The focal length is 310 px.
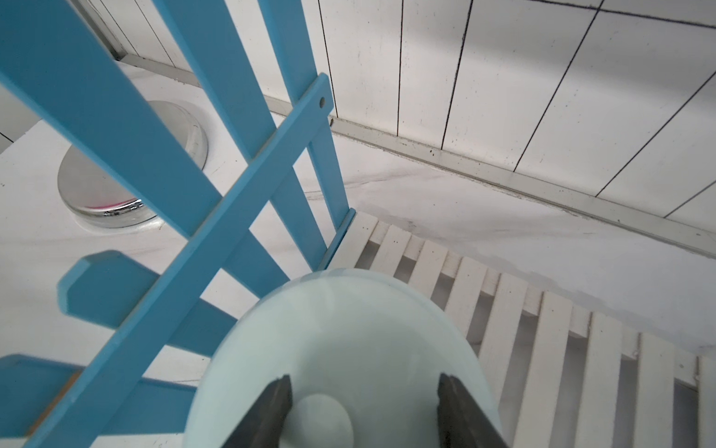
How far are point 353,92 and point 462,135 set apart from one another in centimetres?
12.9

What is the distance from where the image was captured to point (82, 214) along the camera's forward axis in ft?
1.033

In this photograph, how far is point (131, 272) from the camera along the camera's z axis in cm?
10.7

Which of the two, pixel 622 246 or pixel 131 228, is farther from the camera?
pixel 131 228

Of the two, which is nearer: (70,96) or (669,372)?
(70,96)

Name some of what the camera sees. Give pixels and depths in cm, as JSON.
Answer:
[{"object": "shelf", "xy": [552, 324], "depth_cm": 21.6}, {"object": "pale blue canister", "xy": [364, 324], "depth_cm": 10.7}]

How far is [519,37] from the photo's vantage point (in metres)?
0.232

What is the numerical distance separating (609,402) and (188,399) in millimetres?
246

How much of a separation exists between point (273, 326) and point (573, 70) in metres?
0.266

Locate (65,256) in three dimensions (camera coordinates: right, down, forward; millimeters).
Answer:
(-284, 29, 309)

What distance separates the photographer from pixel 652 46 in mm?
196

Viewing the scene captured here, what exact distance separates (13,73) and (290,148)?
0.096m

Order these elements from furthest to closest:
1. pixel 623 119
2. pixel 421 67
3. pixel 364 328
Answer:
pixel 421 67
pixel 623 119
pixel 364 328

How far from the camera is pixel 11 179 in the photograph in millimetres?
367

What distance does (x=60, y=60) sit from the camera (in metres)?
0.072

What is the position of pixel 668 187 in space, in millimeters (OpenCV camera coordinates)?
(266, -29, 260)

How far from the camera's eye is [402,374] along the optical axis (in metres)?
0.098

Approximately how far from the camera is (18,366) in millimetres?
92
